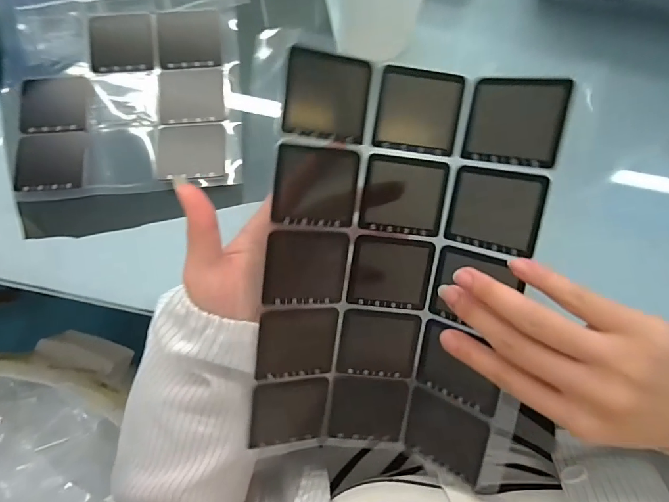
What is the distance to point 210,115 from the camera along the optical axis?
34.1 centimetres

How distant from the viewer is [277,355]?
0.887ft

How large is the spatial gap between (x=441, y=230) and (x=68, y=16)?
1.245 ft

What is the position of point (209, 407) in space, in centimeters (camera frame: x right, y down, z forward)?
(-8.5, 10.6, 27.5)

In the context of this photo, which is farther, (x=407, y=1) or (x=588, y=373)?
(x=407, y=1)

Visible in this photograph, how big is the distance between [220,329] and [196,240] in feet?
0.186

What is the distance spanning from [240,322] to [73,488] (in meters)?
0.526

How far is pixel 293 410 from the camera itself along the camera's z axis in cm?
28.9

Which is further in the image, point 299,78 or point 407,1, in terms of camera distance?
point 407,1

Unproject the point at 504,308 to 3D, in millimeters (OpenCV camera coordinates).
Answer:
(93, 31, 224)

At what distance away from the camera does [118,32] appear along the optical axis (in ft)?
1.120

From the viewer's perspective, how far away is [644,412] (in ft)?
0.641

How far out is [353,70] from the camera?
0.236 m

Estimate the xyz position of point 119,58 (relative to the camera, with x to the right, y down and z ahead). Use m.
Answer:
(-0.189, -0.169, 0.341)

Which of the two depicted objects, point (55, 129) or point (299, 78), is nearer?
point (299, 78)

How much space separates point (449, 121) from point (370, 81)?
57 mm

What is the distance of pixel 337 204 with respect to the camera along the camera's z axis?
258mm

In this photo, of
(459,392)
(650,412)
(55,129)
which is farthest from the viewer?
(55,129)

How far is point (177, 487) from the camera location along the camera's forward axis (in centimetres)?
29.0

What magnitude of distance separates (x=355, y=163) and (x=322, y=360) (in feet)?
0.450

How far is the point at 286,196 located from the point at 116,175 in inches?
7.18

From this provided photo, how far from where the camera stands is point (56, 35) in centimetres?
34.9

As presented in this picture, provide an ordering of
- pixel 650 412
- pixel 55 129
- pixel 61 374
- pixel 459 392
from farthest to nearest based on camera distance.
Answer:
pixel 61 374
pixel 55 129
pixel 459 392
pixel 650 412
